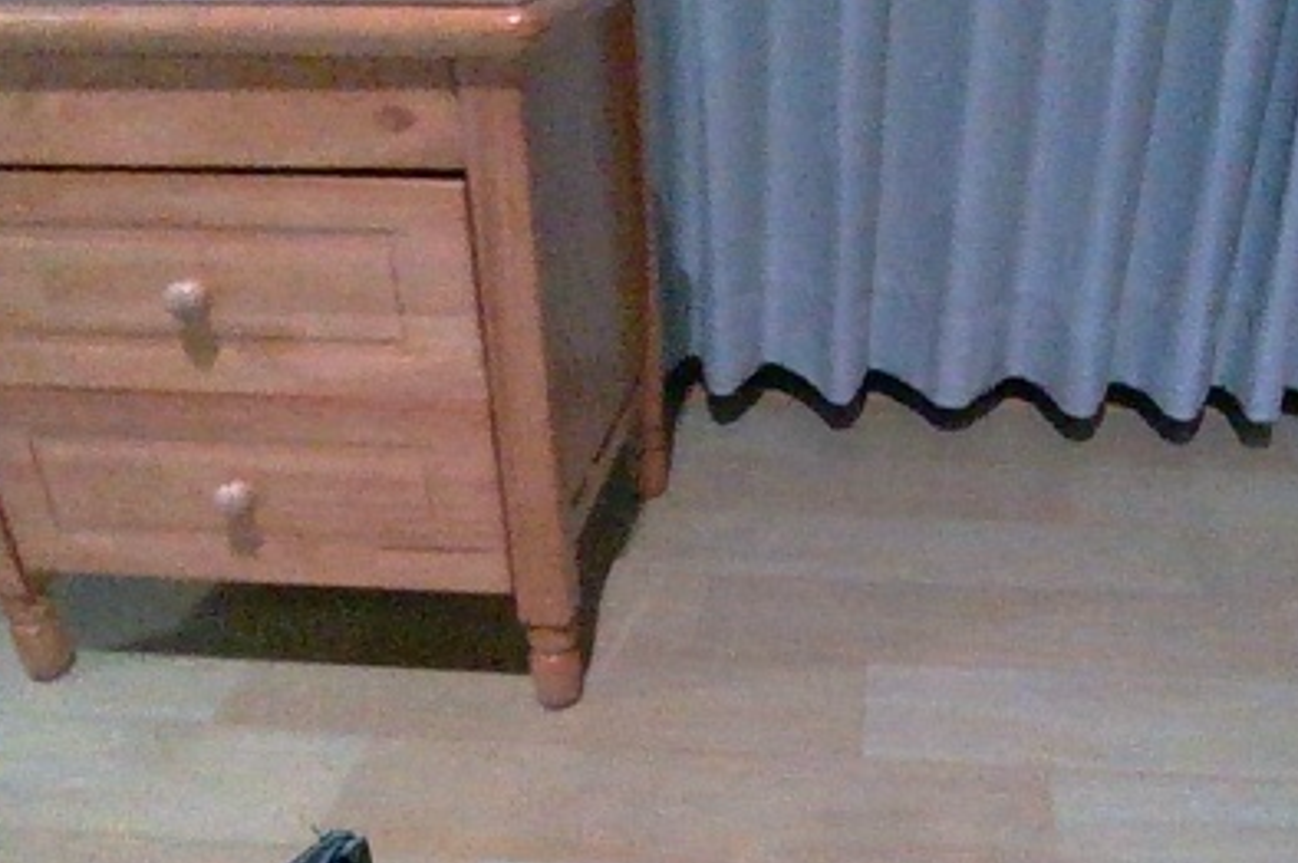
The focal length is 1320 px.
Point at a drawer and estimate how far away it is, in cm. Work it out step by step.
Pixel: (64, 278)
Endpoints: (183, 388), (189, 171)
Apparent span = √((189 − 183)² + (388 − 171)²) = 217 px
True span ≈ 14.0 cm
Depth = focal length × true span / apparent span = 1320 × 14.0 / 217 = 85.2 cm
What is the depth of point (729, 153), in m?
1.180
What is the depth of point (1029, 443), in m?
1.398
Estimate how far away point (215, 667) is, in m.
1.054
